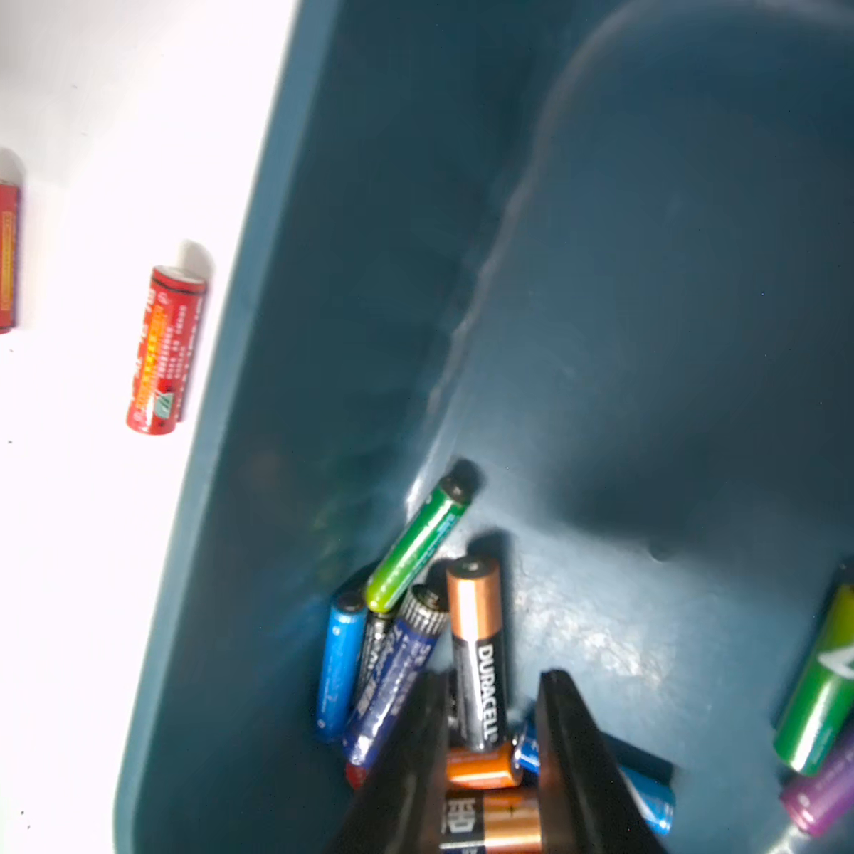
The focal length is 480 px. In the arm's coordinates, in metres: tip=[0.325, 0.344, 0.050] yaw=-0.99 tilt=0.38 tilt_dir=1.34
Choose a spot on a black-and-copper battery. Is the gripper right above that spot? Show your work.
Black-and-copper battery: pixel (472, 573)
Spot straight below the gripper: (520, 593)
Offset right in the image ≈ -0.010 m
Offset up in the image ≈ 0.008 m
Image right, in the arm's axes = (cos(yaw), sin(yaw)) = (cos(-0.99), sin(-0.99)) = (0.549, -0.836)
Image up, in the arm's axes = (-sin(yaw), cos(yaw)) = (0.836, 0.549)
Move = offset right × image right + offset up × image up = -0.010 × (0.549, -0.836) + 0.008 × (0.836, 0.549) = (0.001, 0.013) m
New position = tip + move = (0.325, 0.344) + (0.001, 0.013) = (0.326, 0.357) m
Length of the move = √(0.001² + 0.013²) = 0.013 m
Lined up (within 0.02 m)? 0.013 < 0.02, so yes
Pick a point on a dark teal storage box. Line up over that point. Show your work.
Dark teal storage box: pixel (733, 265)
Spot straight below the gripper: (520, 593)
Offset right in the image ≈ 0.045 m
Offset up in the image ≈ 0.080 m
Image right, in the arm's axes = (cos(yaw), sin(yaw)) = (cos(-0.99), sin(-0.99)) = (0.549, -0.836)
Image up, in the arm's axes = (-sin(yaw), cos(yaw)) = (0.836, 0.549)
Move = offset right × image right + offset up × image up = 0.045 × (0.549, -0.836) + 0.080 × (0.836, 0.549) = (0.092, 0.006) m
New position = tip + move = (0.325, 0.344) + (0.092, 0.006) = (0.417, 0.350) m
Length of the move = √(0.092² + 0.006²) = 0.092 m
Lined up before the move (within 0.02 m)? 0.092 ≥ 0.02, so no
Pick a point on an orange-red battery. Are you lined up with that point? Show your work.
Orange-red battery: pixel (178, 289)
Spot straight below the gripper: (520, 593)
Offset right in the image ≈ -0.101 m
Offset up in the image ≈ 0.077 m
Image right, in the arm's axes = (cos(yaw), sin(yaw)) = (cos(-0.99), sin(-0.99)) = (0.549, -0.836)
Image up, in the arm's axes = (-sin(yaw), cos(yaw)) = (0.836, 0.549)
Move = offset right × image right + offset up × image up = -0.101 × (0.549, -0.836) + 0.077 × (0.836, 0.549) = (0.009, 0.127) m
New position = tip + move = (0.325, 0.344) + (0.009, 0.127) = (0.334, 0.471) m
Length of the move = √(0.009² + 0.127²) = 0.127 m
Lined up (within 0.02 m)? 0.127 ≥ 0.02, so no
